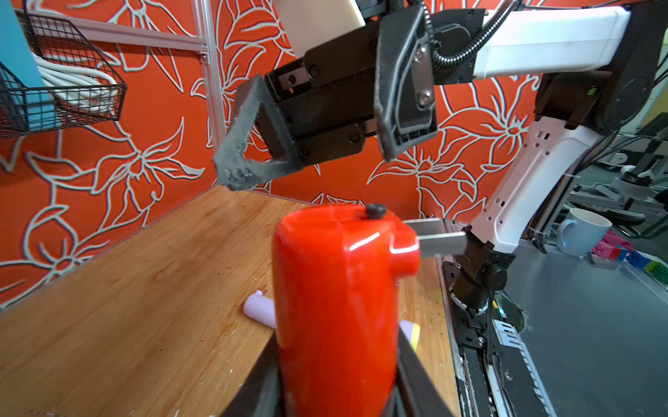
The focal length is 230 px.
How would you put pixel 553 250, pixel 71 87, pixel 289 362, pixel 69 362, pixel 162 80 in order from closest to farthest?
pixel 289 362, pixel 71 87, pixel 69 362, pixel 162 80, pixel 553 250

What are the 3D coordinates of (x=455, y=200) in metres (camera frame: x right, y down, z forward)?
(0.366, -0.003, 0.732)

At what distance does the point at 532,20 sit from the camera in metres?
0.222

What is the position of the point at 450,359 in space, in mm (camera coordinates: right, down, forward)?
(180, 237, 374)

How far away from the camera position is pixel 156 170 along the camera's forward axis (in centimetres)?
60.9

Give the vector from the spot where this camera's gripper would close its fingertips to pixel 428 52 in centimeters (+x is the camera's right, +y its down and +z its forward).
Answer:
(5.5, -13.5, 4.7)

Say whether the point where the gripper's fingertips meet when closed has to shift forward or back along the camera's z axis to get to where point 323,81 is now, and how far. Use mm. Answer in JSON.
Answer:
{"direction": "forward", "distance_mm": 60}

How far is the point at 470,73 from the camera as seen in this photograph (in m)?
0.227

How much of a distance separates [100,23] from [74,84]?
0.205 metres

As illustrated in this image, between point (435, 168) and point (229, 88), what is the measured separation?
678 mm

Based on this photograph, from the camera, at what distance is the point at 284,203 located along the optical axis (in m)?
0.746

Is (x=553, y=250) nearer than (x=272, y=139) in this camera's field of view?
No

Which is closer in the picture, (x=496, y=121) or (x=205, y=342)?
(x=205, y=342)

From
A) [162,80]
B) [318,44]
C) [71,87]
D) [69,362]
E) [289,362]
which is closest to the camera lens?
[289,362]

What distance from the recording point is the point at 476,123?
631 millimetres

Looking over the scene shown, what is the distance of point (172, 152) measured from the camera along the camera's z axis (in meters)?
0.646

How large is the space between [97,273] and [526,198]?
76.7 centimetres

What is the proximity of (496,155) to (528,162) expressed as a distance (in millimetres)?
359

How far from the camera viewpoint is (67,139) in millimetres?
430

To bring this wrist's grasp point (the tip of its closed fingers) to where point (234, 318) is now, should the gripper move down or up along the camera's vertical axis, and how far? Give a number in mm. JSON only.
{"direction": "down", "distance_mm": 138}

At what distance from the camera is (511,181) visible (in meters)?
0.363

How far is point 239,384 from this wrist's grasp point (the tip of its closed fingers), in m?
0.322

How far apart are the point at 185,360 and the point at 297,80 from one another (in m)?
0.396

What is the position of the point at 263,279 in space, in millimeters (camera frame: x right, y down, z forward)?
(-154, 151, 479)

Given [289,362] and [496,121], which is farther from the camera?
[496,121]

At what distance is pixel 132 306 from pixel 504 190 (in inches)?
25.54

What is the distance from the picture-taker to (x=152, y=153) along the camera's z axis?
0.594 meters
